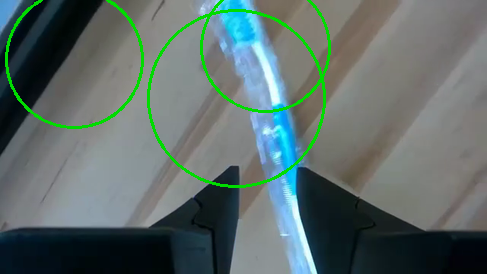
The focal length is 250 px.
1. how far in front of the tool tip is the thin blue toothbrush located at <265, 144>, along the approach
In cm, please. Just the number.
2.9
